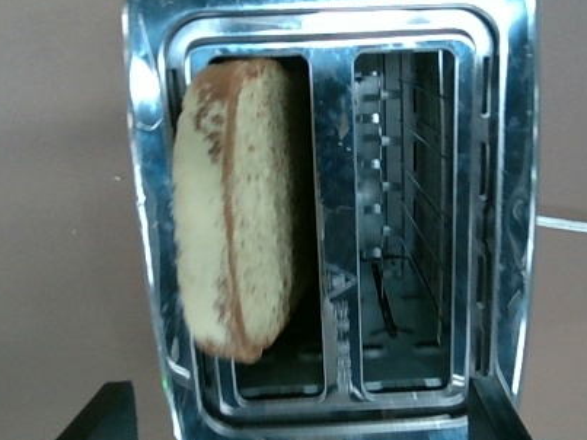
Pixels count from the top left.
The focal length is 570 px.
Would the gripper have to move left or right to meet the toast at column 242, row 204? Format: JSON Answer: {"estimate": "left"}
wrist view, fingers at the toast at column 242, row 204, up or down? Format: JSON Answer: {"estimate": "up"}
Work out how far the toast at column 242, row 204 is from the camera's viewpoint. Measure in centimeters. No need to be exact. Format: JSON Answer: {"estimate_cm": 18}
